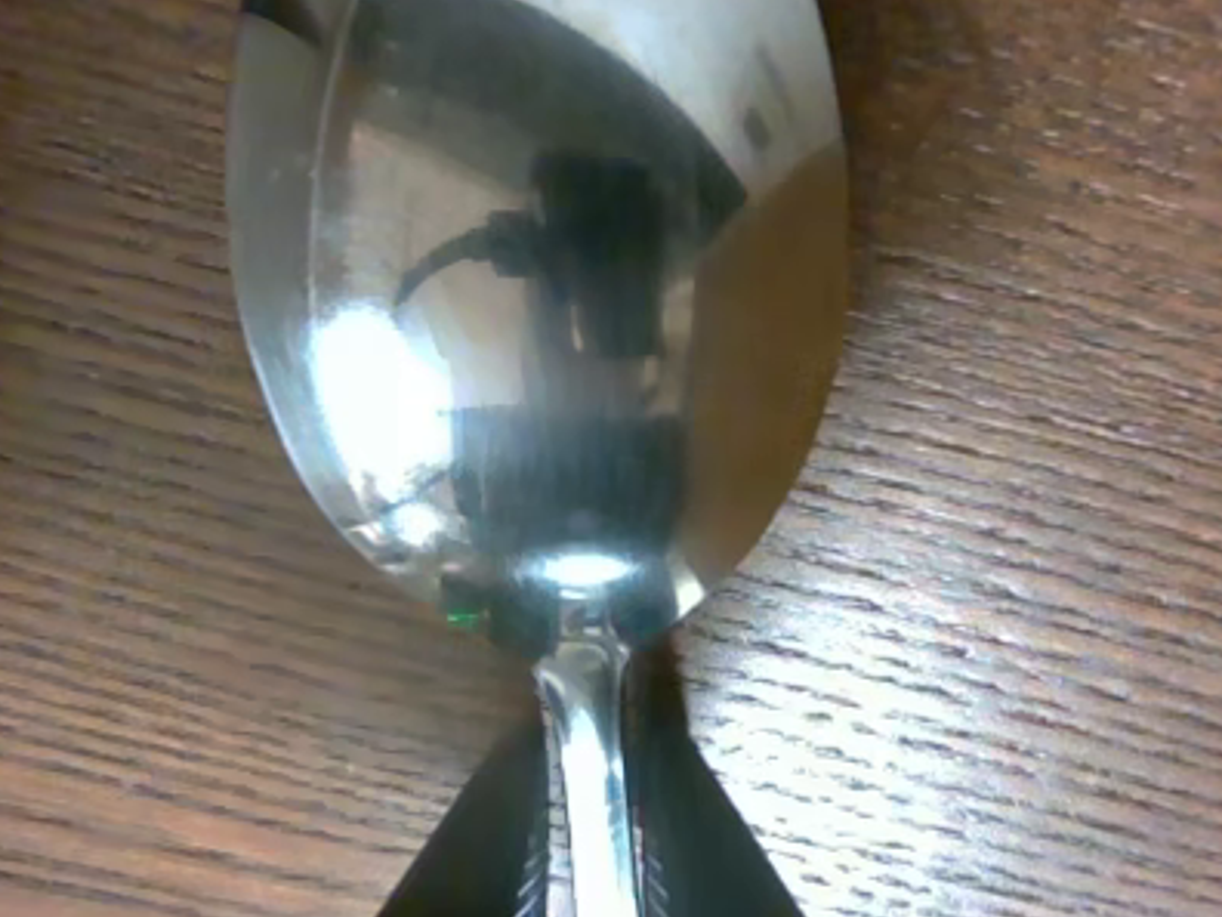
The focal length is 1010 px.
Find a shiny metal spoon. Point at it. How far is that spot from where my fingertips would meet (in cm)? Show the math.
Where the fingertips would meet: pixel (584, 781), depth: about 9.5 cm
Shiny metal spoon: pixel (538, 202), depth: about 6.9 cm
Forward = object depth - fingertip depth = 6.9 - 9.5 = -2.6 cm
Right of the fingertips: about -0.3 cm
Down from the fingertips: about -4.9 cm
Distance = sqrt(forward^2 + right^2 + down^2) = sqrt((-2.6)^2 + (-0.3)^2 + (-4.9)^2) = 5.6 cm
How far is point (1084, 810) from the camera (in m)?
0.10
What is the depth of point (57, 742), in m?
0.10
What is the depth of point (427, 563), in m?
0.08
